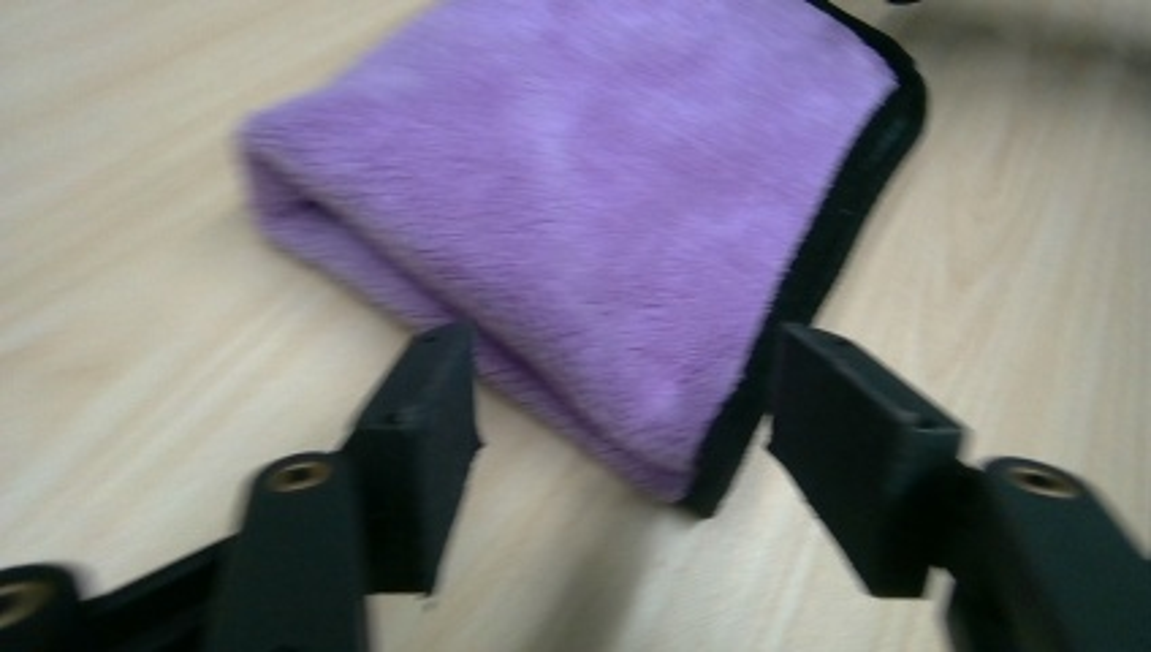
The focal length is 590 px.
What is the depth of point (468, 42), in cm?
19.4
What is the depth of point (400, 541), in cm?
7.2
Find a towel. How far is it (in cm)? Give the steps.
Location: (582, 172)
Endpoints: (385, 42), (822, 297)
Size in the image = sqrt((822 - 385)^2 + (297 - 42)^2) = 506 px
Real size ≈ 15.6 cm
Distance from the camera = focal length * real size / size in the image = 590 * 15.6 / 506 = 18.2 cm
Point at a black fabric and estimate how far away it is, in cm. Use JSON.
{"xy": [889, 134], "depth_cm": 21.6}
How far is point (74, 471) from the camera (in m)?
0.125
